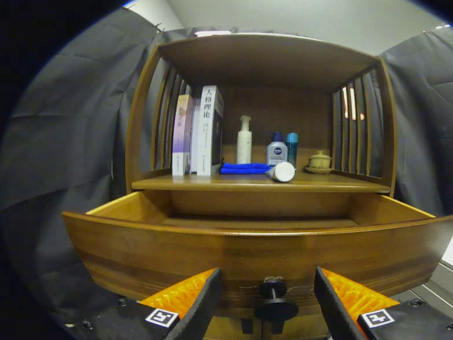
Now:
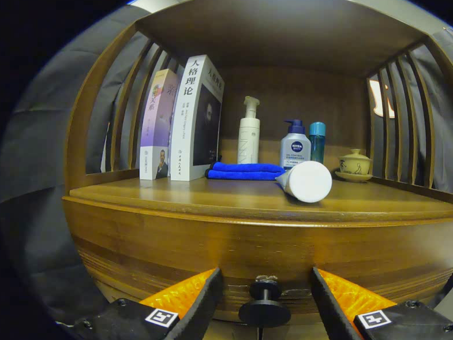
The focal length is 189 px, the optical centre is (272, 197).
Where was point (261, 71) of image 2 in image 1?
[250, 90]
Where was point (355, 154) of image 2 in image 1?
[319, 155]
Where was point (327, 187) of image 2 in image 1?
[294, 174]
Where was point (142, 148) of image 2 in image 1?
[175, 154]
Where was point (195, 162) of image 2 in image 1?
[212, 163]
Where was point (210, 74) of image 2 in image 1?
[218, 99]
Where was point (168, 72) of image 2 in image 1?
[188, 97]
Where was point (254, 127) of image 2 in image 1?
[248, 138]
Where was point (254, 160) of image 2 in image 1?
[249, 160]
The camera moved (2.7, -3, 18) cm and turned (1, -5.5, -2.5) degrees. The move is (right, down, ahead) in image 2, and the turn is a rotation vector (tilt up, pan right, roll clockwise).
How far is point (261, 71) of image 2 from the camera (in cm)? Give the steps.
In image 1: (250, 90)
Lens distortion: too large to triangulate
Depth ≈ 42.6 cm
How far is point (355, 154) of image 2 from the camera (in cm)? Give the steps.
In image 1: (319, 155)
Lens distortion: too large to triangulate
Depth ≈ 39.0 cm
